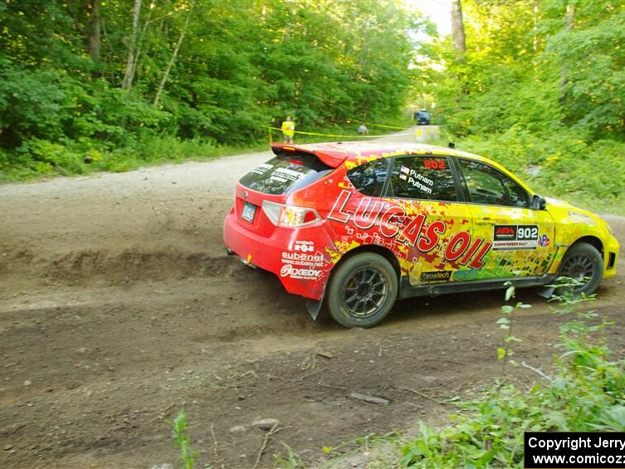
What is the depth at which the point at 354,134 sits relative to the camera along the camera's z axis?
110 feet

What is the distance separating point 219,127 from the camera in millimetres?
20885

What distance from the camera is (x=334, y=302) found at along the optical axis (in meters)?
5.20

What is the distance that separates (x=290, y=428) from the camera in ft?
11.9

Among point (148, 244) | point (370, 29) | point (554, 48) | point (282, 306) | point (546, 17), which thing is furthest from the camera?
point (370, 29)

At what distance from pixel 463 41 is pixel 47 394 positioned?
2087cm

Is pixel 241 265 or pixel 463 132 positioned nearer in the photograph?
pixel 241 265

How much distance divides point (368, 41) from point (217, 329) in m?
33.0

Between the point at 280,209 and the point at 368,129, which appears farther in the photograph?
the point at 368,129

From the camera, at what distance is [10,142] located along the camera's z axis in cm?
1282

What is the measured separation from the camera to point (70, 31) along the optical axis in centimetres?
1496

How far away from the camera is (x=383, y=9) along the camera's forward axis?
3562 cm

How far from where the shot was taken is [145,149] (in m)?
15.6

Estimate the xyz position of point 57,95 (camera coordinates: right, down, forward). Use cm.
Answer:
(-599, -328, 1269)

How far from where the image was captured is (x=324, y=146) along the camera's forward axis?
579 cm

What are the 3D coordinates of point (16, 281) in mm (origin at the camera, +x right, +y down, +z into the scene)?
(-3394, 542, 6192)

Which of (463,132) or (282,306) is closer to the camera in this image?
(282,306)

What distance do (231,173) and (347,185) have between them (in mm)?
9263

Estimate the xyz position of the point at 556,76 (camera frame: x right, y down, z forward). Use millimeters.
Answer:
(8312, -5371, 17988)

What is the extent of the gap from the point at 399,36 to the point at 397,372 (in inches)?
1465

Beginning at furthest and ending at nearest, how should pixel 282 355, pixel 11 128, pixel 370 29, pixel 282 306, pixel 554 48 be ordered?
pixel 370 29, pixel 554 48, pixel 11 128, pixel 282 306, pixel 282 355

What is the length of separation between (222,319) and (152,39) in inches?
557

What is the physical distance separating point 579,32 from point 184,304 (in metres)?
14.4
